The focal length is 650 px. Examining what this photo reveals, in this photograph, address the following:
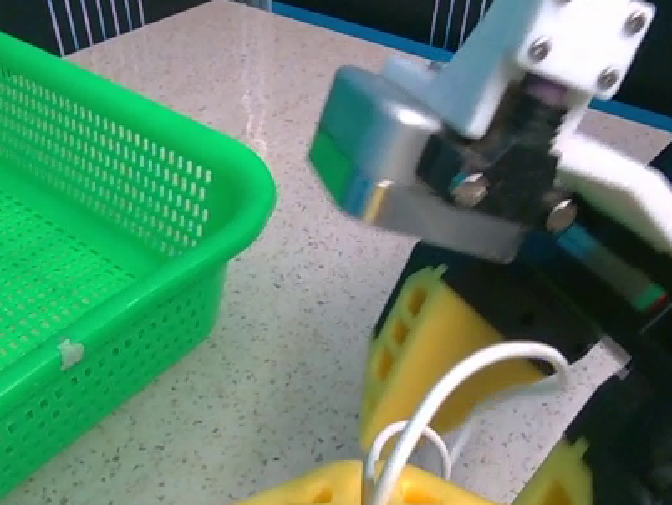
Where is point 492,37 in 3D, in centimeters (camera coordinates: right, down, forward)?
(2.6, -3.6, 10.7)

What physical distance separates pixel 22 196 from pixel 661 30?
58.3 centimetres

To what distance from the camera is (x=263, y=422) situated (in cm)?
33.4

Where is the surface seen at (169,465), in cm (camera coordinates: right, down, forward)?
(-7.9, 10.2, 31.2)

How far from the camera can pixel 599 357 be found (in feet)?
1.243

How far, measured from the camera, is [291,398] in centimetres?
34.7

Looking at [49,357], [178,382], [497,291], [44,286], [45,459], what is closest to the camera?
[497,291]

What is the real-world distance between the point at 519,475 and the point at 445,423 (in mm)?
133

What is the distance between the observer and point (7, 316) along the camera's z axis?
37.6cm

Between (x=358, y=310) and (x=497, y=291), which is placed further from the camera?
(x=358, y=310)

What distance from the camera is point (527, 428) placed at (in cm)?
33.8

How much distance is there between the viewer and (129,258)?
41.9 centimetres

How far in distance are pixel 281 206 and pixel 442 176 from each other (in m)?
0.373

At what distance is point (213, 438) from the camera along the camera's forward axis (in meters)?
0.326

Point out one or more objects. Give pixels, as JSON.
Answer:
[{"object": "white cable", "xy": [468, 372]}]

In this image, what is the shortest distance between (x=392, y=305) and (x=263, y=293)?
20.9cm

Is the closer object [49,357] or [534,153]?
[534,153]

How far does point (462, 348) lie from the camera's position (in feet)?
0.633
